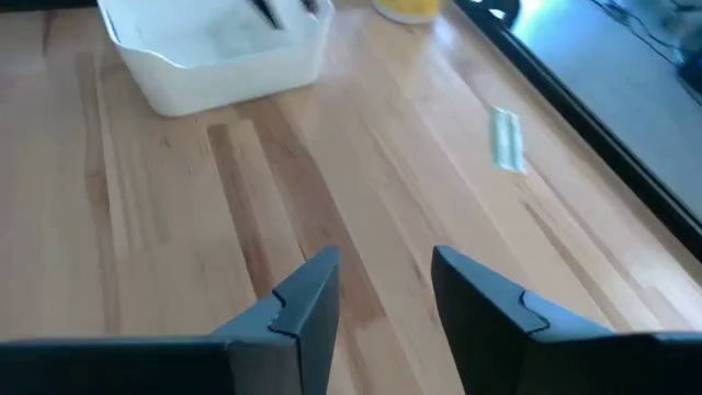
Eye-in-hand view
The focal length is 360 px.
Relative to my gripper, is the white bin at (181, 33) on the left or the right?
left

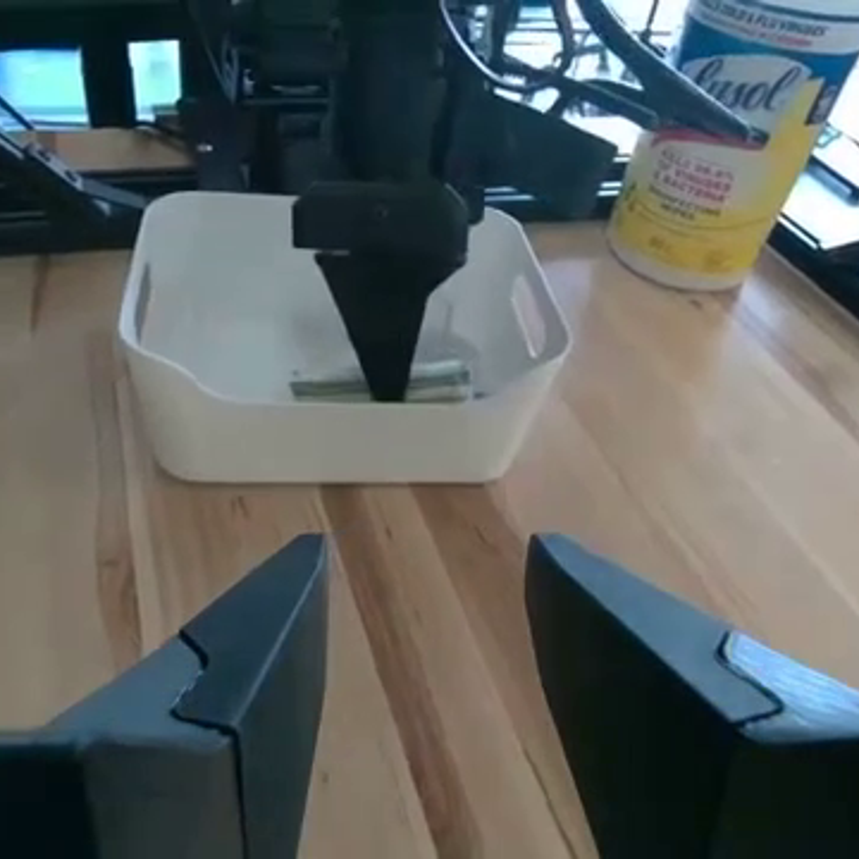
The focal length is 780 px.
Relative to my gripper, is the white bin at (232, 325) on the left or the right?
left

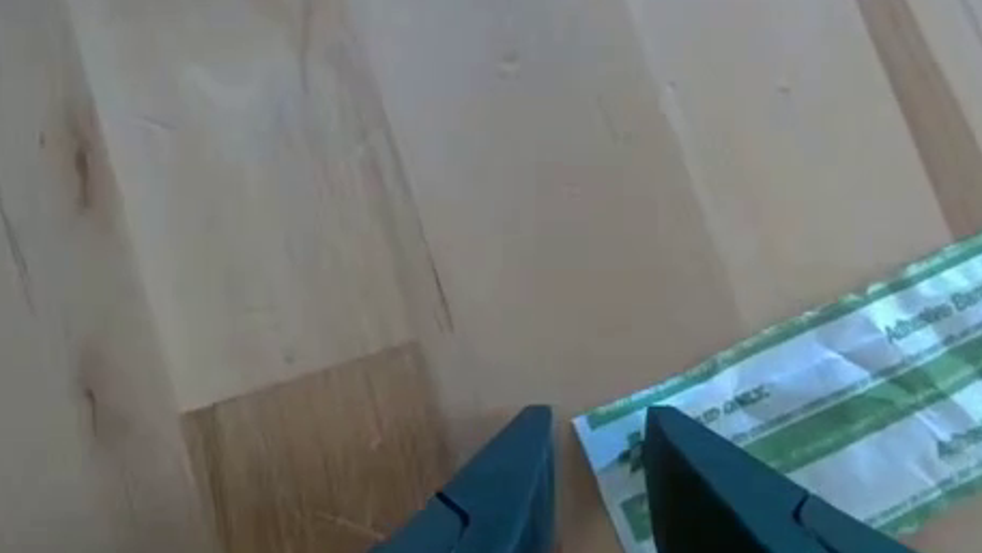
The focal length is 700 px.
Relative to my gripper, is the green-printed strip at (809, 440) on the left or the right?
right

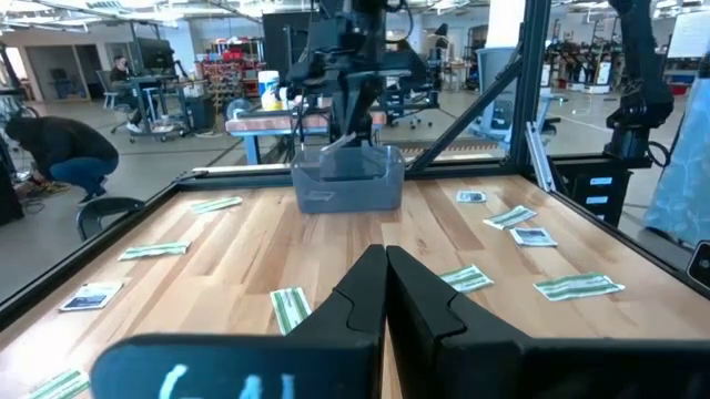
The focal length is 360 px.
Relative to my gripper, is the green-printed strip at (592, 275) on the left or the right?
right

